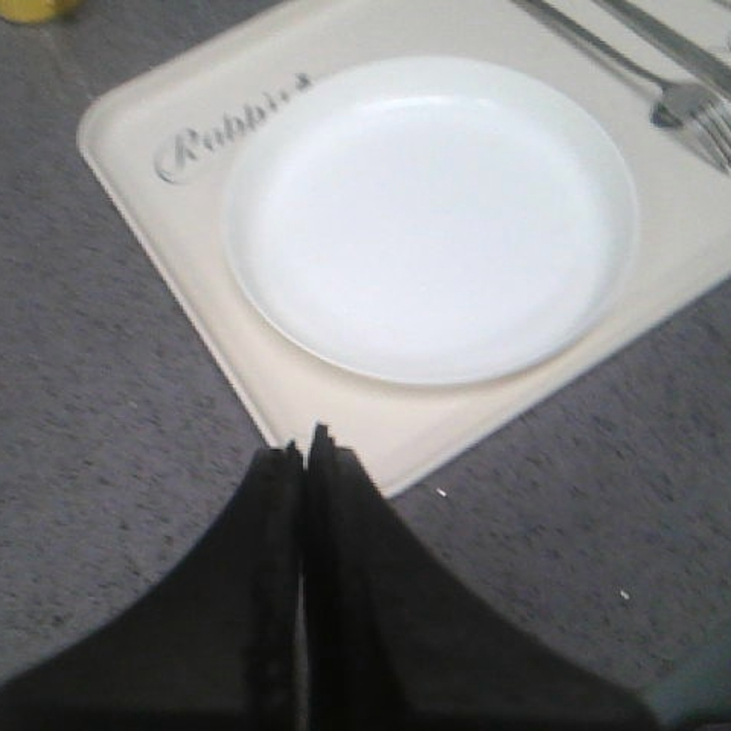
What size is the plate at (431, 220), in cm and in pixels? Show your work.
True size ≈ 18.6 cm
Edge pixels: (223, 220), (637, 220)
Size in the image = 637 - 223 = 414 px
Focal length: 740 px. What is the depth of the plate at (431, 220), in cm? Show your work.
Depth = focal length * true size / size in the image = 740 * 18.6 / 414 = 33.2 cm
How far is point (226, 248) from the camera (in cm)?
33.8
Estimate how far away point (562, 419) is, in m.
0.301
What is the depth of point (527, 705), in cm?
5.7
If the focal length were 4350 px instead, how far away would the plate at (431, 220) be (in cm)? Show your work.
Depth = focal length * true size / size in the image = 4350 * 18.6 / 414 = 195.4 cm
